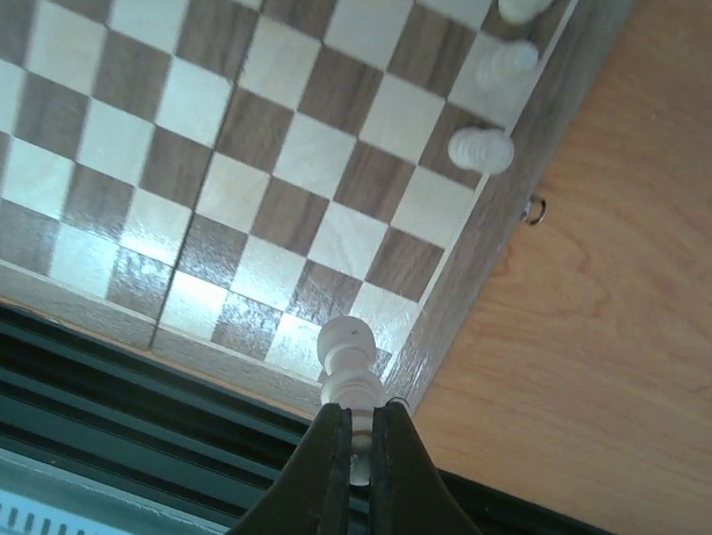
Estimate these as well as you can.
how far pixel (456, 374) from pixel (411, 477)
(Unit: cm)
21.4 cm
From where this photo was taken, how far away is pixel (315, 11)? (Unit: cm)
19.0 cm
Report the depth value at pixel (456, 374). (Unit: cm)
26.7 cm
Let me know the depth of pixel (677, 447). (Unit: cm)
27.9 cm
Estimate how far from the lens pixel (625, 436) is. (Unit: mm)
278 mm
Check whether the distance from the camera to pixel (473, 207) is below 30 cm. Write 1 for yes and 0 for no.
1
